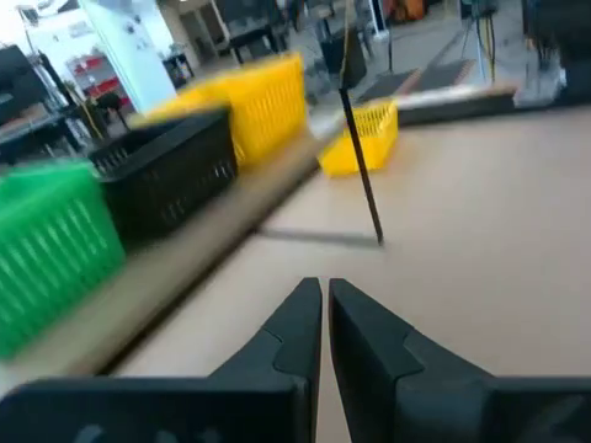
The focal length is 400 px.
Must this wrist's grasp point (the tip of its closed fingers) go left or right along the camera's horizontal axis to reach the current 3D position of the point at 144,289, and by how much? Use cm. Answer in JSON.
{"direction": "left", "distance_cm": 10.0}

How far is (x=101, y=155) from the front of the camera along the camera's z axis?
15.31 inches

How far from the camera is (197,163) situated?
30.4cm

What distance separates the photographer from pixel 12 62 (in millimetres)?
3018

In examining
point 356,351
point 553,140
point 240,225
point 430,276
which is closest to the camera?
point 356,351

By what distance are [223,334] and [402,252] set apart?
21.0 cm

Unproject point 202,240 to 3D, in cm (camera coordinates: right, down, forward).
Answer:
(-6.4, 1.3, 27.1)

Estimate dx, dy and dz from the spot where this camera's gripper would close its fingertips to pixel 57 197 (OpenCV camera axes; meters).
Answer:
(-0.145, -0.034, 0.116)

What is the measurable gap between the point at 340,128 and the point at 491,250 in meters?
0.188

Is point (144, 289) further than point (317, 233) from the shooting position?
No

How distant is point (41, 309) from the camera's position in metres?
0.226

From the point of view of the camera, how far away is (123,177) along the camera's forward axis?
261 millimetres

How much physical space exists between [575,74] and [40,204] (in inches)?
25.74

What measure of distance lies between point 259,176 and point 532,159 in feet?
1.206

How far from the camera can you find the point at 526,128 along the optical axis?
57.0 centimetres

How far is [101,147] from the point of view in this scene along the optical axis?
39.2 cm

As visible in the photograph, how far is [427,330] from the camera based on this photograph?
0.333m

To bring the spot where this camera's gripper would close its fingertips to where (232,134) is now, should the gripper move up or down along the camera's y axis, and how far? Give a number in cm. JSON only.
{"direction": "up", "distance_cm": 9.4}

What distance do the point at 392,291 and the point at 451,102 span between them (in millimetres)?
462

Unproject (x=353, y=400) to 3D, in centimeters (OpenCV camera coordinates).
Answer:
(1.1, 3.5, 7.8)

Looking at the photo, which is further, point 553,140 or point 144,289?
point 553,140

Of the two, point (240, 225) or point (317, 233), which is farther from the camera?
point (317, 233)

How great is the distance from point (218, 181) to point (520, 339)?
0.854 feet

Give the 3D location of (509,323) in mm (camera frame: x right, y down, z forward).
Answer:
(166, 79, 311)

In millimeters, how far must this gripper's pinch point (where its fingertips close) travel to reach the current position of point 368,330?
37

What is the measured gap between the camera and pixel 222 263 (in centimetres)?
54.7

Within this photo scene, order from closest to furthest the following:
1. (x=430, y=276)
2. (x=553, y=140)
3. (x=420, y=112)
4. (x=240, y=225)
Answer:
(x=240, y=225) → (x=430, y=276) → (x=553, y=140) → (x=420, y=112)
